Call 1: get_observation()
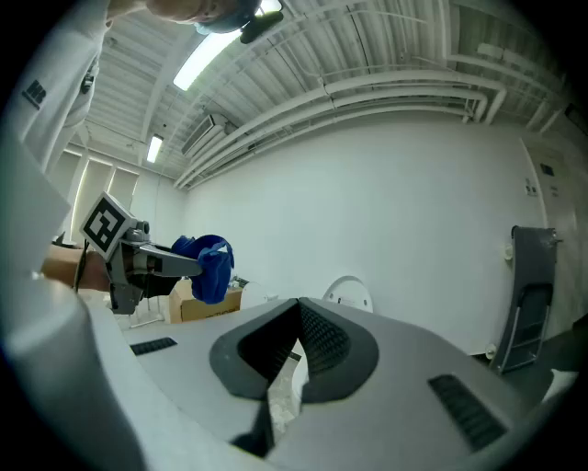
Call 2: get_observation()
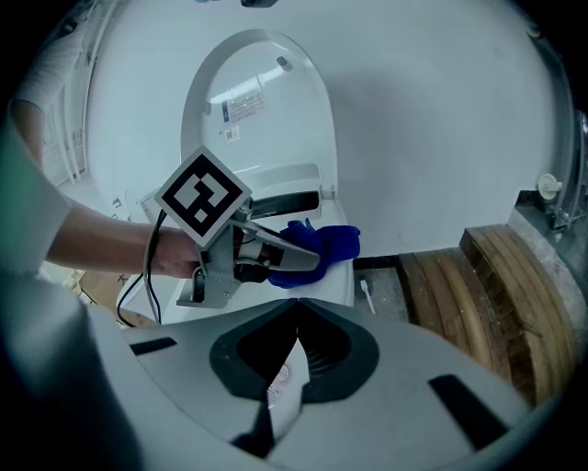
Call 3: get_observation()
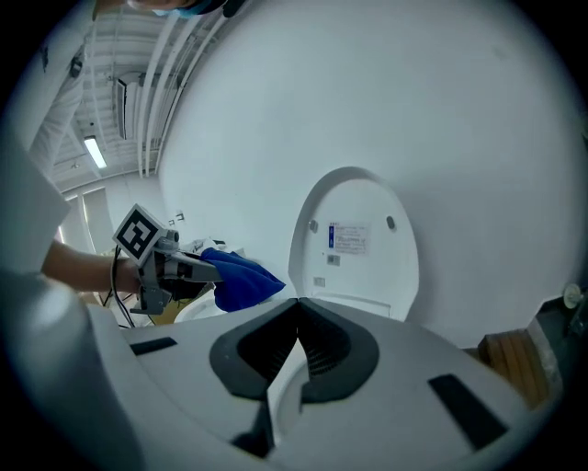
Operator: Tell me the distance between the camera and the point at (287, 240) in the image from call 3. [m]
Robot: 0.76 metres
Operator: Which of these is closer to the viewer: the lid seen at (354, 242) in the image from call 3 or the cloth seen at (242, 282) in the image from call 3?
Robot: The cloth
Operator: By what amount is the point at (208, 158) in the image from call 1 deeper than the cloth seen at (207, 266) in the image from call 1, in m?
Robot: 2.09 metres
